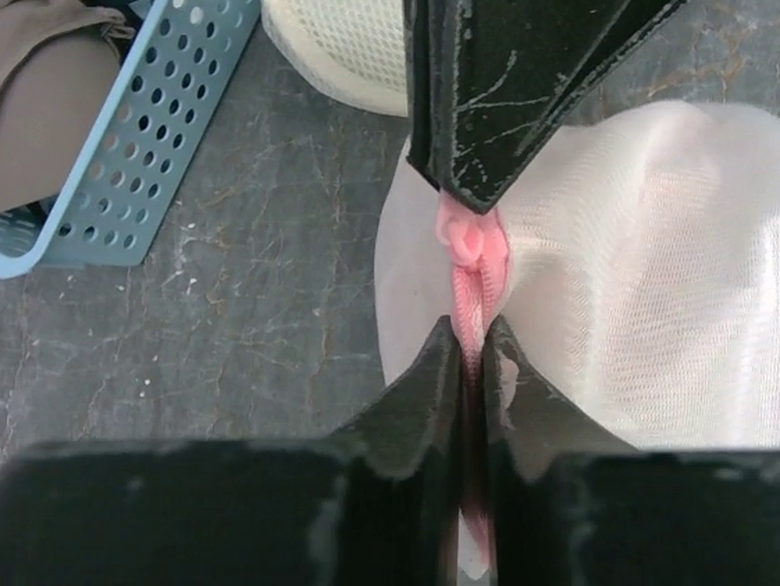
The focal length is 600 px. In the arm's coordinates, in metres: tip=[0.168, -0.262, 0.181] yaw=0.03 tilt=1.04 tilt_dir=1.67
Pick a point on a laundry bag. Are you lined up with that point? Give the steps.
Laundry bag: pixel (669, 259)
Spot straight below the gripper: (515, 339)
Offset right in the image ≈ 0.052 m
Offset up in the image ≈ 0.018 m
Image right, in the arm's axes = (cos(yaw), sin(yaw)) = (cos(0.03), sin(0.03)) = (1.000, 0.030)
Image up, in the arm's axes = (-sin(yaw), cos(yaw)) = (-0.030, 1.000)
Move = offset right × image right + offset up × image up = 0.052 × (1.000, 0.030) + 0.018 × (-0.030, 1.000) = (0.051, 0.020) m
Target = tip + move = (0.168, -0.262) + (0.051, 0.020) = (0.219, -0.242) m
Distance to move = √(0.051² + 0.020²) = 0.055 m
Lined up (within 0.02 m)? 0.055 ≥ 0.02, so no
